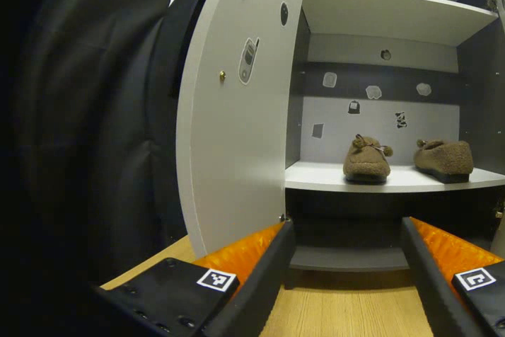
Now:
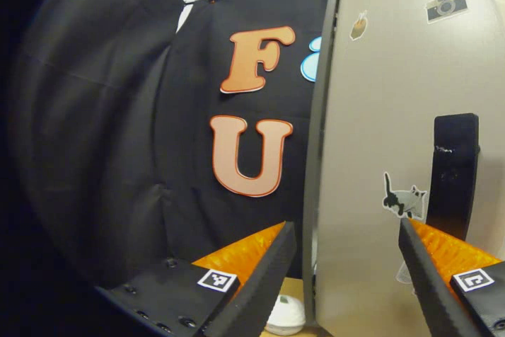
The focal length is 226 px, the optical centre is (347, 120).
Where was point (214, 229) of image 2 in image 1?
hidden
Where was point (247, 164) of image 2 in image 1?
hidden
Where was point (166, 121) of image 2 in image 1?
[158, 81]
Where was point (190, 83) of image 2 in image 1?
[181, 49]
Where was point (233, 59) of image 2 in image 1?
hidden
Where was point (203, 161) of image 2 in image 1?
hidden
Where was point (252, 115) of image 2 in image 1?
hidden
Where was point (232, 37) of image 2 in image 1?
hidden
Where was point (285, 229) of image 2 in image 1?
on the gripper
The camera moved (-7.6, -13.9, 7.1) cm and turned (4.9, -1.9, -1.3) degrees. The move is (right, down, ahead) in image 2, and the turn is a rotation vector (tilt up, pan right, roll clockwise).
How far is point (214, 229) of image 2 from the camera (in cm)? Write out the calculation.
Match in image 1: hidden, so can't triangulate
Estimated depth ~ 70.6 cm
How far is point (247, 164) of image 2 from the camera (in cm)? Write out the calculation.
Match in image 1: hidden, so can't triangulate
Estimated depth ~ 73.0 cm
